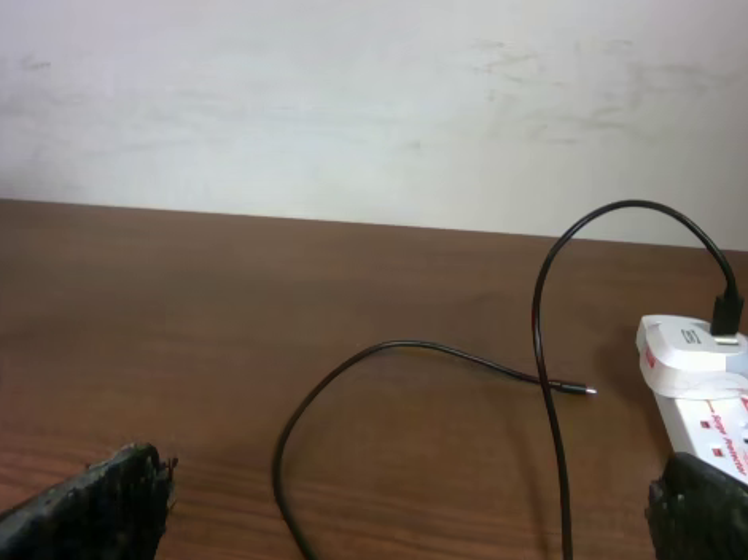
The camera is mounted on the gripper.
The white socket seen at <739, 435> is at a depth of 302 millimeters.
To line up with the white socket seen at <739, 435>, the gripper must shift right.
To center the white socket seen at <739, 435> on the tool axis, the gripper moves 190 millimeters right and 135 millimeters down.
